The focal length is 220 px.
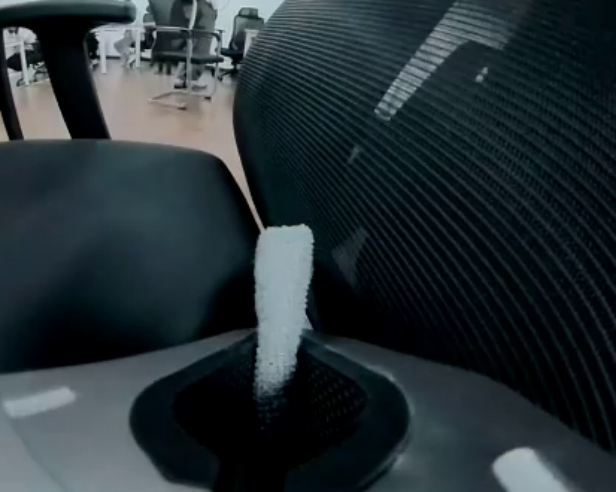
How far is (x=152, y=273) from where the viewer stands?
15.3cm

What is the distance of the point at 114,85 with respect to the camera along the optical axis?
1.603 metres

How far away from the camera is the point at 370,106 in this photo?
0.103 metres

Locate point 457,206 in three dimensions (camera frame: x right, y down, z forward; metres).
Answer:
(0.056, -0.013, 0.076)

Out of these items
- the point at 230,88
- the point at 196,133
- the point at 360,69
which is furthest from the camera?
the point at 230,88

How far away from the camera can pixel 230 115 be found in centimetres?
160.9

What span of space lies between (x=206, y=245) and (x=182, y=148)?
0.168 m

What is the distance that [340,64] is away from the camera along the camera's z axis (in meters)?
0.116

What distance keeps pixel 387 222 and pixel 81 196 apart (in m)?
0.260

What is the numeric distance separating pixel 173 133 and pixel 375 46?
156.2 cm

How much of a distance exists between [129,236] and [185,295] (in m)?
0.076

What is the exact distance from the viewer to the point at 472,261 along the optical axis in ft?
0.238

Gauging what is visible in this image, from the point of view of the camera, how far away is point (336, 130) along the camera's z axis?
4.77 inches

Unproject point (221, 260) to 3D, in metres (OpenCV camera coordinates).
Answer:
(-0.078, 0.014, 0.195)

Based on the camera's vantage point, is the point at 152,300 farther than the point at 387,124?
Yes

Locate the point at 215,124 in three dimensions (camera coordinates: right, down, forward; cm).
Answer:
(-67.8, -89.7, 142.7)

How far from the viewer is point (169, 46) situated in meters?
1.160

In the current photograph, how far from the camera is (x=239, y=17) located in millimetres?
2084

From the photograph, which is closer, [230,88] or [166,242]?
[166,242]

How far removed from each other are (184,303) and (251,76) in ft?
0.751

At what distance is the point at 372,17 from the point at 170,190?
0.238 metres

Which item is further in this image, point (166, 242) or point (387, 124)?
point (166, 242)

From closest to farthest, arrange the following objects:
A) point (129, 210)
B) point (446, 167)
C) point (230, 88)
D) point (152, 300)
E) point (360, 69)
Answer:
point (446, 167) → point (360, 69) → point (152, 300) → point (129, 210) → point (230, 88)
